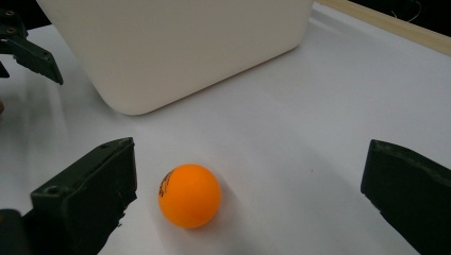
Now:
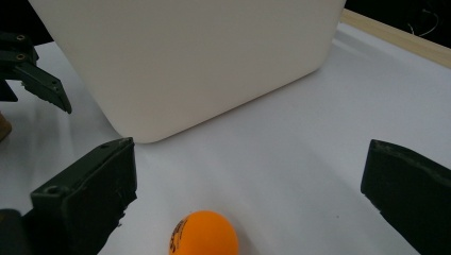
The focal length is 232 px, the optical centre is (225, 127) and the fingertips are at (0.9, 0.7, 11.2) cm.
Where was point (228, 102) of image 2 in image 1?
[211, 76]
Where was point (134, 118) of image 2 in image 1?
[124, 89]
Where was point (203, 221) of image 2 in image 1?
[190, 172]
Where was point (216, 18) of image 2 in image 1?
out of view
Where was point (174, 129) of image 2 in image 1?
[163, 101]
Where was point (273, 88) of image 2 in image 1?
[255, 64]
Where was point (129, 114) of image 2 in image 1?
[119, 85]
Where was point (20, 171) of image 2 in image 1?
[15, 146]
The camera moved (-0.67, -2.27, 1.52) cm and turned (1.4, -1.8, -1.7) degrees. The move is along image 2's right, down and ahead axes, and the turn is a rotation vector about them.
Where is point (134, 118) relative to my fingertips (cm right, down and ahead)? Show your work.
Same point in image 1: (124, 89)
Lens distortion: small
Corrected for the turn = (124, 89) rotated by (-1.4, 1.8, 1.7) degrees = (134, 92)
Parallax in y = 92 - 118 = -26 px
Pixels from centre = 92 - 127 = -35 px
Depth = (focal length * move down - pixels from centre * move ahead) / parallax = (232 * (-2.27) - (-35) * 1.52) / (-26) = (-526.64 - (-53.2)) / (-26) = -473.44 / (-26) = 18.2 cm
Right of the camera = (x - centre x) * depth / focal length = (134 - 225) * 18.2 / 232 = -7.1 cm
Down from the camera = (y - centre y) * depth / focal length = (118 - 127) * 18.2 / 232 = -0.7 cm
Offset = (right, down, depth) - fingertips = (-7.1, -0.7, 18.2) - (0.9, 0.7, 11.2) = (-8.0, -1.4, 7.0) cm
Between the fingers? no
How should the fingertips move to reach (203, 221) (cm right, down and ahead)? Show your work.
Same point in image 1: (190, 172)
Lens distortion: small
Corrected for the turn = (190, 172) rotated by (-1.4, 1.8, 1.7) degrees = (196, 177)
Parallax in y = 177 - 221 = -44 px
Pixels from centre = 177 - 127 = 50 px
Depth = (focal length * move down - pixels from centre * move ahead) / parallax = (232 * (-2.27) - 50 * 1.52) / (-44) = (-526.64 - 76) / (-44) = -602.64 / (-44) = 13.7 cm
Right of the camera = (x - centre x) * depth / focal length = (203 - 225) * 13.7 / 232 = -1.3 cm
Down from the camera = (y - centre y) * depth / focal length = (221 - 127) * 13.7 / 232 = 5.6 cm
Offset = (right, down, depth) - fingertips = (-1.3, 5.6, 13.7) - (0.9, 0.7, 11.2) = (-2.2, 4.9, 2.5) cm
Between the fingers? no
